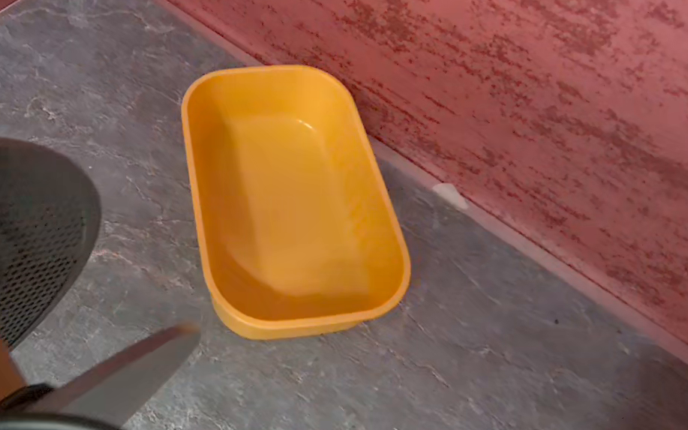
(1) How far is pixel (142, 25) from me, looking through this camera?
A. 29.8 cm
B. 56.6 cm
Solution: B
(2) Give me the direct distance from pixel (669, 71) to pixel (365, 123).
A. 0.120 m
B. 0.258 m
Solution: B
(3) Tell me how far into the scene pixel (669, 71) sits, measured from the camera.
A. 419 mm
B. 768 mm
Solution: A
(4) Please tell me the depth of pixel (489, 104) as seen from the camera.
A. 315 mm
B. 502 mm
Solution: B
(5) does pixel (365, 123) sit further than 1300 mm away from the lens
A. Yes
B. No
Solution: B
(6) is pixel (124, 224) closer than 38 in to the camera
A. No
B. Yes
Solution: B
